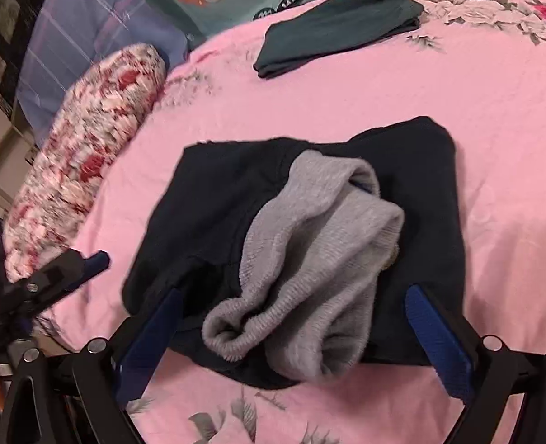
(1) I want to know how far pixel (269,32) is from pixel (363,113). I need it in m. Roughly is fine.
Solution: Best guess: 0.33 m.
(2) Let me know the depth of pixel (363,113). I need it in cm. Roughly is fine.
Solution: Roughly 24 cm.
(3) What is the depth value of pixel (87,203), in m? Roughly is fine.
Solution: It's about 0.54 m away.
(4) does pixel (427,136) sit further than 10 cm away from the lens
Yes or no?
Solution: yes
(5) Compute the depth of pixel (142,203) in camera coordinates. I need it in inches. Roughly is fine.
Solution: The camera is 15 in from pixel (142,203).
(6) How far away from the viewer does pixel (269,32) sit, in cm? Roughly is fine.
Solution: Roughly 43 cm.
